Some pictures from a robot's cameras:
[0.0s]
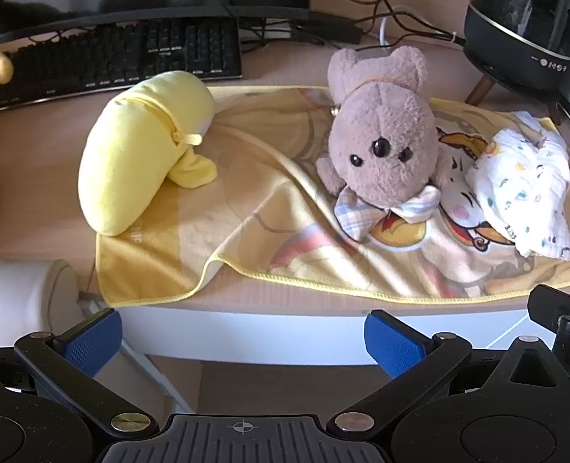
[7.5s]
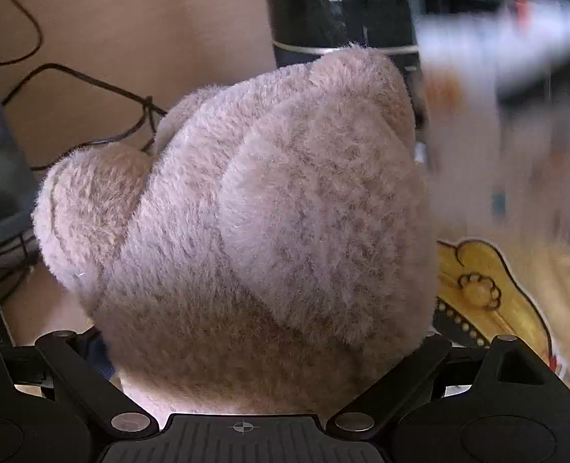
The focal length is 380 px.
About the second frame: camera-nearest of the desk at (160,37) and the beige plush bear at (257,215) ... beige plush bear
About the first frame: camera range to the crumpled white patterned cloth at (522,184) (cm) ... 37.3
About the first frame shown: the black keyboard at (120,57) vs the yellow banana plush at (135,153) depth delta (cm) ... 17.8
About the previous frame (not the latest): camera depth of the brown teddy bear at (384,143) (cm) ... 31.9
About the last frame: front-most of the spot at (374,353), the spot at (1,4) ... spot at (374,353)
